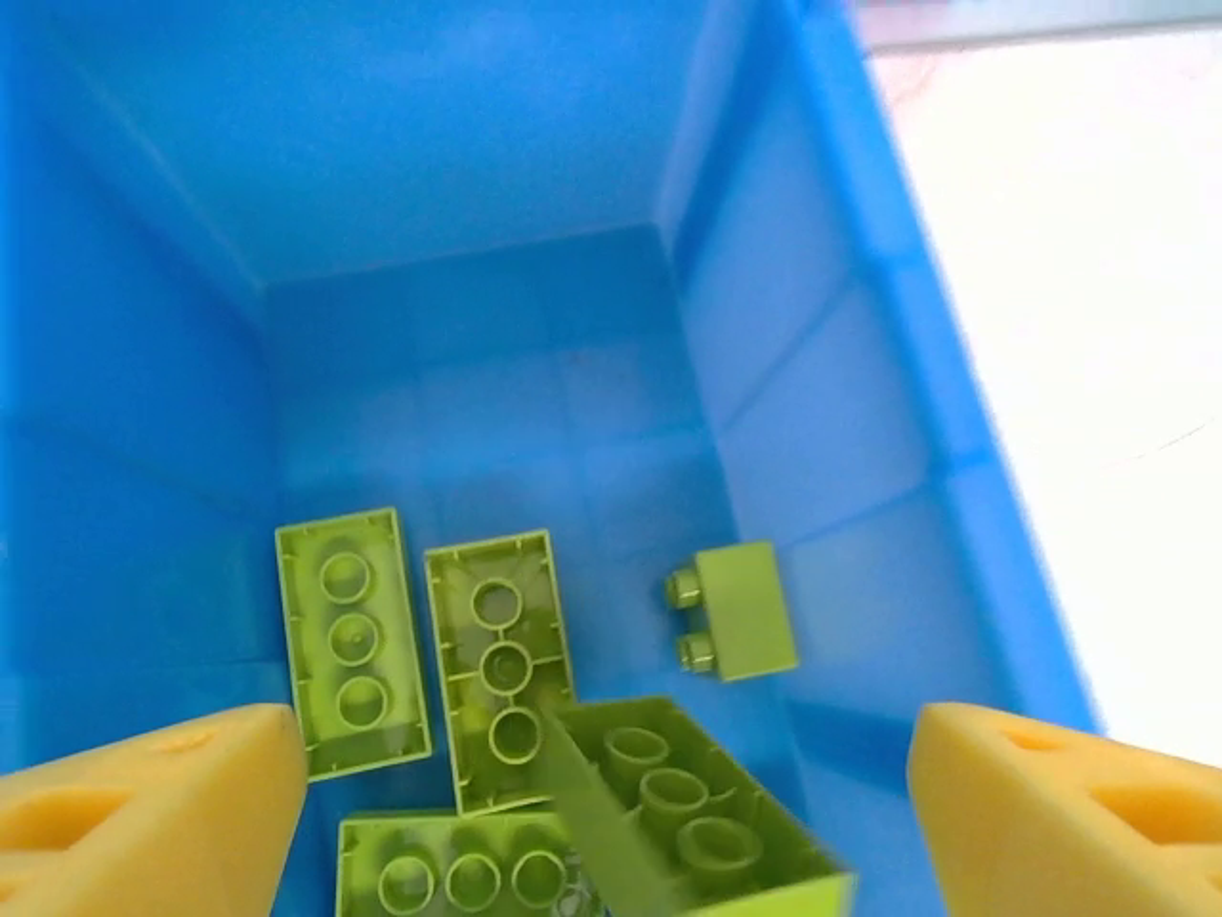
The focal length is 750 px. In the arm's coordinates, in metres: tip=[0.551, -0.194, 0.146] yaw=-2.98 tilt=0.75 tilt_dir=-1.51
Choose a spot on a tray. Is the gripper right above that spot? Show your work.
Tray: at (841, 383)
Spot straight below the gripper: (577, 723)
Gap right in the image ≈ 0.047 m
Gap up in the image ≈ 0.061 m
Image right, in the arm's axes = (cos(yaw), sin(yaw)) = (cos(-2.98), sin(-2.98)) = (-0.987, -0.161)
Image up, in the arm's axes = (-sin(yaw), cos(yaw)) = (0.161, -0.987)
Move = gap right × image right + gap up × image up = 0.047 × (-0.987, -0.161) + 0.061 × (0.161, -0.987) = (-0.037, -0.068) m
Target = tip + move = (0.551, -0.194) + (-0.037, -0.068) = (0.514, -0.262) m
Distance to move = √((-0.037)² + (-0.068)²) = 0.077 m
Lined up (within 0.02 m)? 0.077 ≥ 0.02, so no
